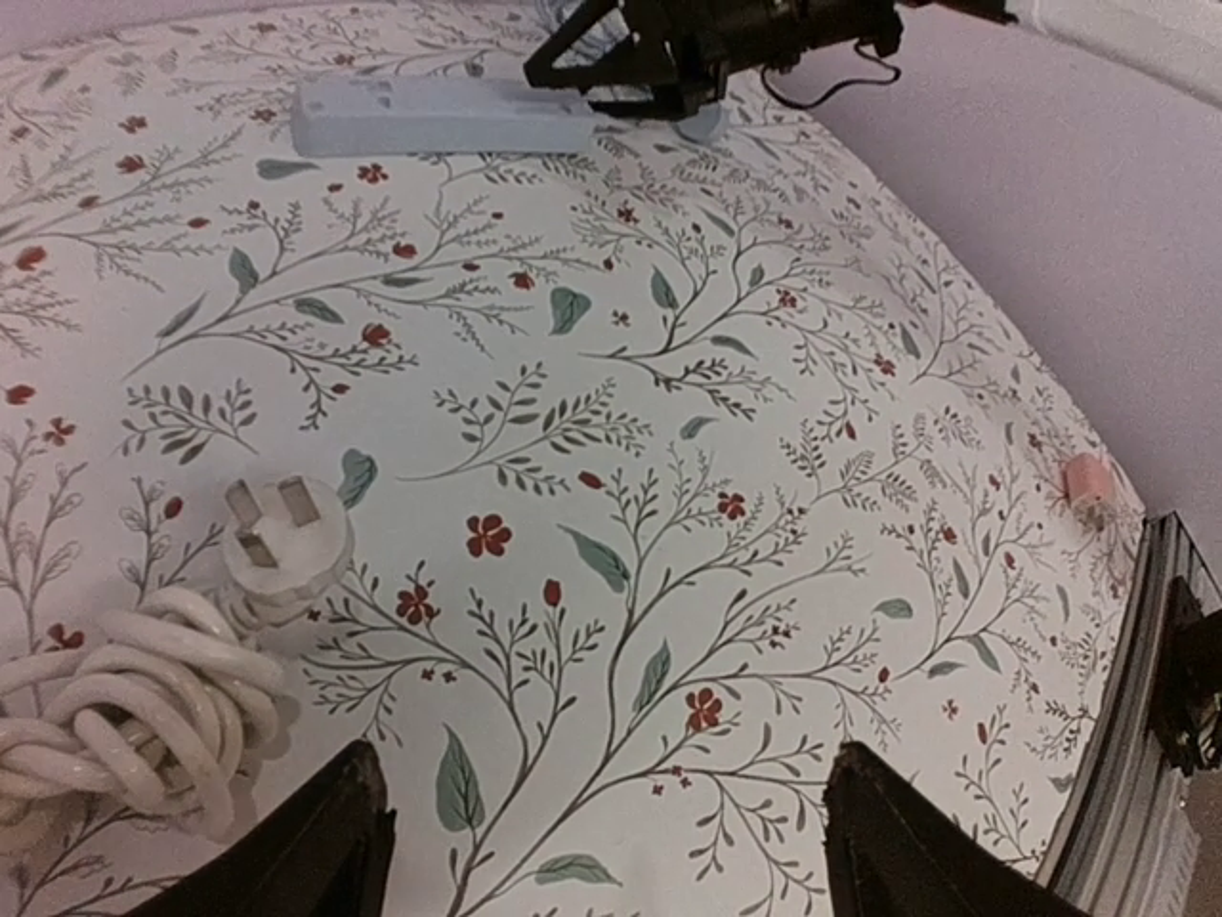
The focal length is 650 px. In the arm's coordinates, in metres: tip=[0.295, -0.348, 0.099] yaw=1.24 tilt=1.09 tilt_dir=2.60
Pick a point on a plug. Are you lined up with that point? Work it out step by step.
Plug: at (287, 543)
Where the gripper would land, going straight down: (476, 812)
Error right in the image ≈ -0.062 m
Error up in the image ≈ 0.054 m
Image right, in the arm's axes = (cos(yaw), sin(yaw)) = (cos(1.24), sin(1.24)) = (0.325, 0.946)
Image up, in the arm's axes = (-sin(yaw), cos(yaw)) = (-0.946, 0.325)
Move = error right × image right + error up × image up = -0.062 × (0.325, 0.946) + 0.054 × (-0.946, 0.325) = (-0.071, -0.041) m
Target = tip + move = (0.295, -0.348) + (-0.071, -0.041) = (0.224, -0.389) m
Distance to move = √((-0.071)² + (-0.041)²) = 0.082 m
Lined up (within 0.02 m)? 0.082 ≥ 0.02, so no
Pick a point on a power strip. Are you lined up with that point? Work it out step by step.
Power strip: at (346, 115)
Where the gripper would land, going straight down: (476, 812)
Error right in the image ≈ -0.110 m
Error up in the image ≈ 0.278 m
Image right, in the arm's axes = (cos(yaw), sin(yaw)) = (cos(1.24), sin(1.24)) = (0.325, 0.946)
Image up, in the arm's axes = (-sin(yaw), cos(yaw)) = (-0.946, 0.325)
Move = error right × image right + error up × image up = -0.110 × (0.325, 0.946) + 0.278 × (-0.946, 0.325) = (-0.299, -0.014) m
Target = tip + move = (0.295, -0.348) + (-0.299, -0.014) = (-0.004, -0.362) m
Distance to move = √((-0.299)² + (-0.014)²) = 0.299 m
Lined up (within 0.02 m)? 0.299 ≥ 0.02, so no
